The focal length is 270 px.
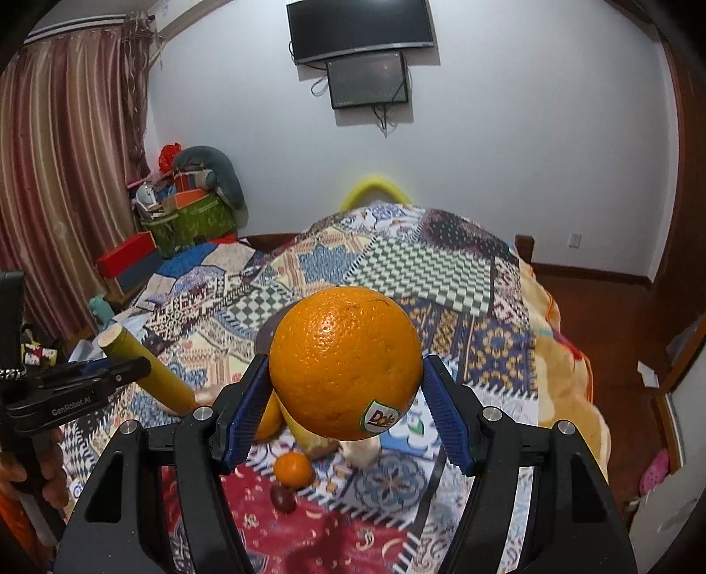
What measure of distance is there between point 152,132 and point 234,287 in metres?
2.08

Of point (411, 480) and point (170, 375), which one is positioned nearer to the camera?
point (411, 480)

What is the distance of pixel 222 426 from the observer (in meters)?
0.07

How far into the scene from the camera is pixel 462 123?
108.2 cm

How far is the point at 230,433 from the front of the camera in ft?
0.22

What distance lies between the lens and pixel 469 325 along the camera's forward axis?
1.135ft

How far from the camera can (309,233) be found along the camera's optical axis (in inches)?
28.60

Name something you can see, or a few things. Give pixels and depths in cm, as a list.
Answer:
- small tangerine [293,469]: 18.6 cm
- large orange [345,361]: 9.0 cm
- Dole sticker [379,417]: 9.1 cm
- dark round fruit [282,498]: 17.1 cm

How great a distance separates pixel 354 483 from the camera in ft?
0.62

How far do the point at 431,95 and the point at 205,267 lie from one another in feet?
4.33

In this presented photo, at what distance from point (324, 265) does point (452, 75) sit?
122.3 cm

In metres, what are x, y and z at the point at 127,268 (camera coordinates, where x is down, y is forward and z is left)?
(-0.102, 0.886, 0.924)

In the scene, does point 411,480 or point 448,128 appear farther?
point 448,128

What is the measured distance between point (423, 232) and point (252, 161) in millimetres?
1365

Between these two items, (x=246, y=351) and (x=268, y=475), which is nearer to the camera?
(x=268, y=475)

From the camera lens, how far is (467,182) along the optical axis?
1.26 m

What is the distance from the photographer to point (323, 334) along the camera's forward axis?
94mm

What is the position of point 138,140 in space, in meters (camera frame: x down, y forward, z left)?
(-1.145, 1.364, 1.552)
